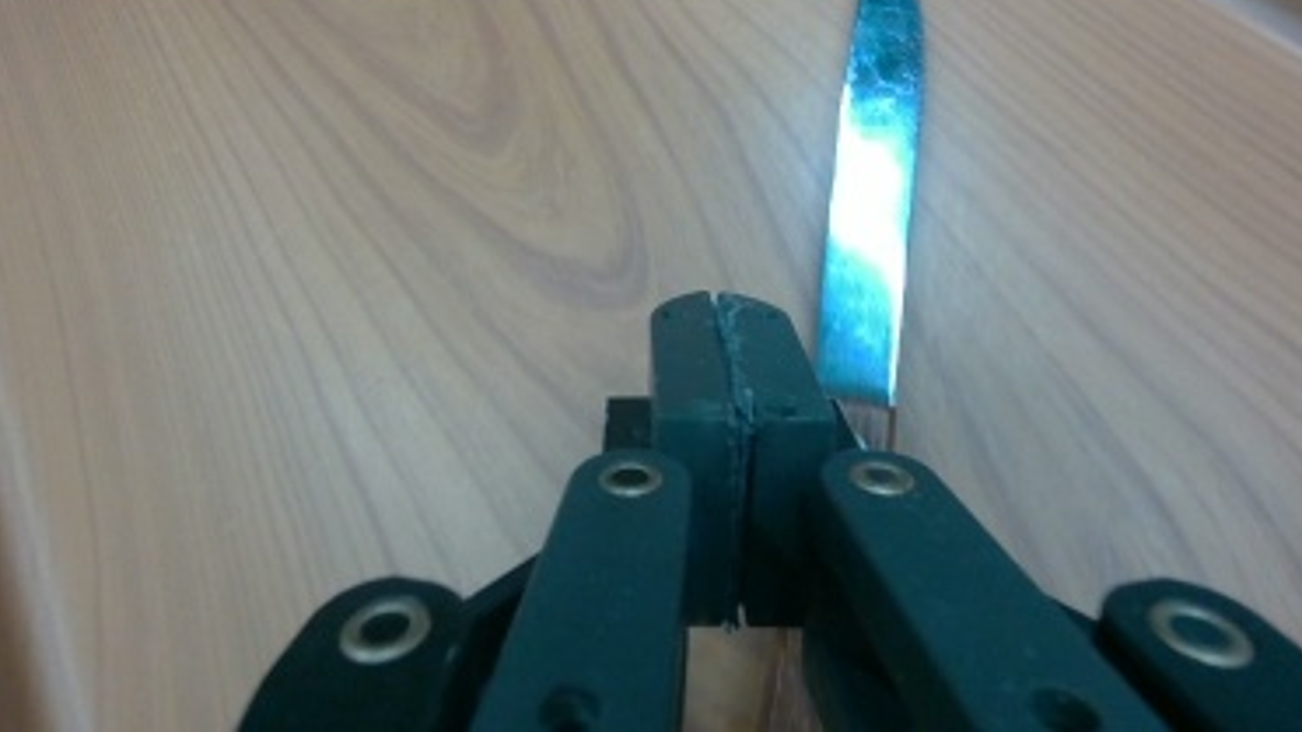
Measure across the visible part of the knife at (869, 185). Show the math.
Real span ≈ 1.4 cm
Endpoints: (834, 183), (911, 189)
Apparent span = √((911 − 834)² + (189 − 183)²) = 77 px
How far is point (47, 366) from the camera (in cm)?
15.3
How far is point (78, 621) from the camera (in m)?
0.130
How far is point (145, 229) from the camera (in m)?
0.163
